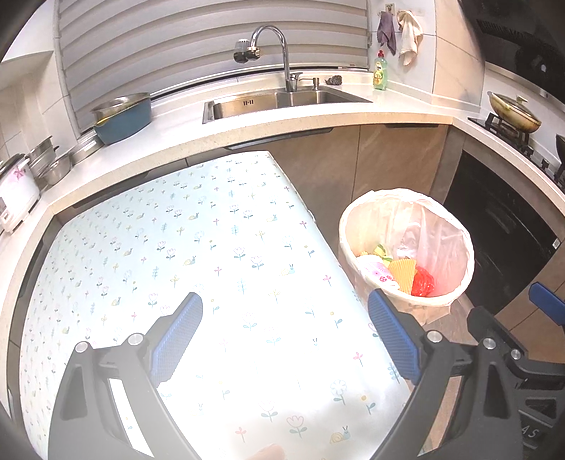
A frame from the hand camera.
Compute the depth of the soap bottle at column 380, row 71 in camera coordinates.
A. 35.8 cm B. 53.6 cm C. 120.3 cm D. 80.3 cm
D.
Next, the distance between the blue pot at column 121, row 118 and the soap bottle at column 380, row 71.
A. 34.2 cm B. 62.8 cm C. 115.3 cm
C.
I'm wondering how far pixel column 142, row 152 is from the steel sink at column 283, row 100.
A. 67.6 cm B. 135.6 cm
A.
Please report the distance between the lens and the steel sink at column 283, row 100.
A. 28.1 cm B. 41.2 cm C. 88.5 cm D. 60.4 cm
C.
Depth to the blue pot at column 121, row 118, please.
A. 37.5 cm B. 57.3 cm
B.
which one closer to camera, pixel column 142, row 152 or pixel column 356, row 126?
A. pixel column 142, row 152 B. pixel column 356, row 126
A.
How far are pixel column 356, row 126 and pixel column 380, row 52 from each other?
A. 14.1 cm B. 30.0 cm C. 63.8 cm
C.
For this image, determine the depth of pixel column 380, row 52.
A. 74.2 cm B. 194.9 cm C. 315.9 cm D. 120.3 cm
A.
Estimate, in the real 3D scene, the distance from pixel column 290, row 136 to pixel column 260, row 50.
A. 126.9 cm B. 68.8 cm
B.
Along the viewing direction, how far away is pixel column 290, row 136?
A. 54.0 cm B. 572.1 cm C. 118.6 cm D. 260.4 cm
A.
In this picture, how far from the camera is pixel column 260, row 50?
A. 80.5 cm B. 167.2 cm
A.
